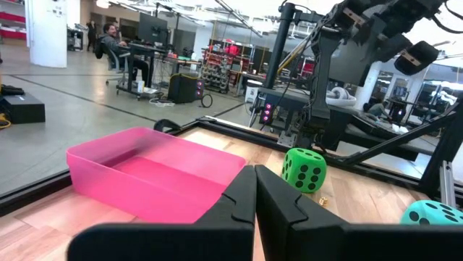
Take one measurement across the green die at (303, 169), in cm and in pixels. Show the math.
True size ~ 9.5 cm
Endpoints: (283, 166), (324, 174)
Apparent size = sqrt((324 - 283)**2 + (174 - 166)**2) = 42 px
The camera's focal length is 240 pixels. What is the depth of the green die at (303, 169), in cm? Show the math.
Depth = focal length * true size / apparent size = 240 * 9.5 / 42 = 54.3 cm
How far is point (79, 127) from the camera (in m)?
2.74
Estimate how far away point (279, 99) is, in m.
1.10
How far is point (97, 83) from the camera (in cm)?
470.9
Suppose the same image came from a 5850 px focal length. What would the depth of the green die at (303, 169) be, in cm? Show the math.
Depth = focal length * true size / apparent size = 5850 * 9.5 / 42 = 1323.2 cm
